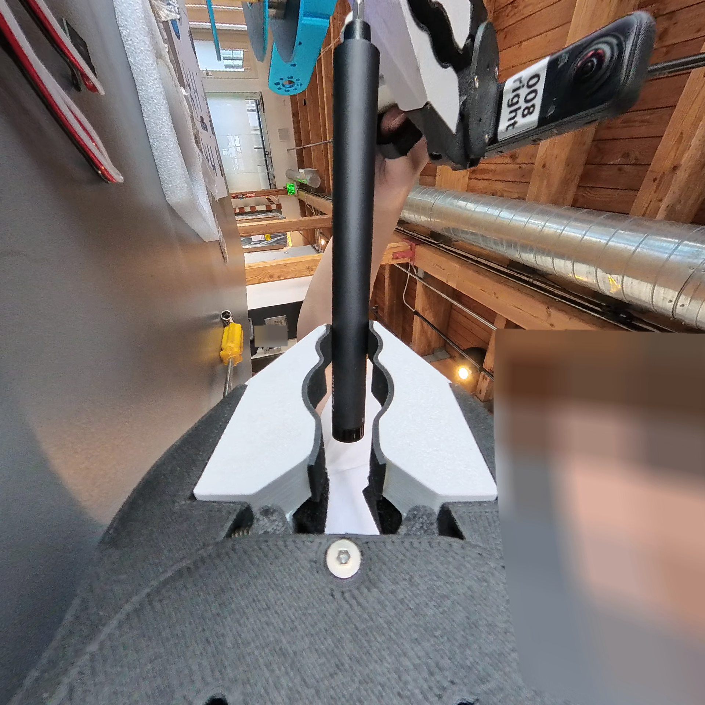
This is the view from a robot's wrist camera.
Estimate the camera's range to the spot at <340, 137>. In mm, please.
about 111 mm

Distance from camera to the black electric screwdriver at pixel <353, 228>: does it exceed 200 mm? Yes or no?
no

How far does the spot at <676, 210> lie from the point of view of this shot? In mm, please.
about 1491 mm

Of the spot at <147, 269> and the spot at <233, 467>, which sits deeper in the scene?
the spot at <147, 269>

Compute the depth of the spot at <111, 548> in camera coordinates. In mm, please.
about 55 mm

